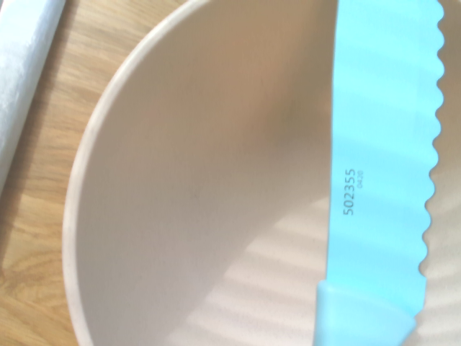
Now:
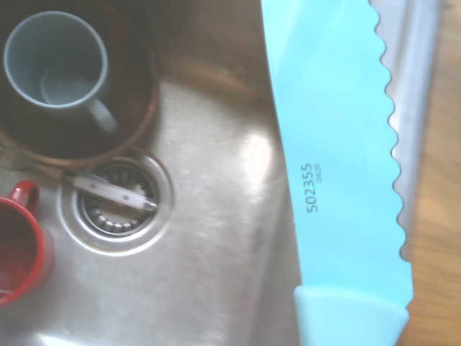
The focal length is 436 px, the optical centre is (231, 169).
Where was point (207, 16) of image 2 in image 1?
out of view
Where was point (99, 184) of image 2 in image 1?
out of view
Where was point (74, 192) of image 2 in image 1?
out of view
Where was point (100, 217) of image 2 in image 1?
out of view
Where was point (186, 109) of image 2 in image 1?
out of view
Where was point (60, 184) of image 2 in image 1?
out of view
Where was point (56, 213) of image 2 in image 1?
out of view
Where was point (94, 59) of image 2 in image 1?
out of view
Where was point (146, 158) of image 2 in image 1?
out of view
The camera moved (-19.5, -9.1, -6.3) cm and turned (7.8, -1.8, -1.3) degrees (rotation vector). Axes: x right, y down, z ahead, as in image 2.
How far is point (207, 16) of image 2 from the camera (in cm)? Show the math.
In image 1: out of view, so can't triangulate
Estimated depth ~ 50.1 cm
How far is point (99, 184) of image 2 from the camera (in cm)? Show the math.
In image 1: out of view, so can't triangulate
Estimated depth ~ 46.7 cm
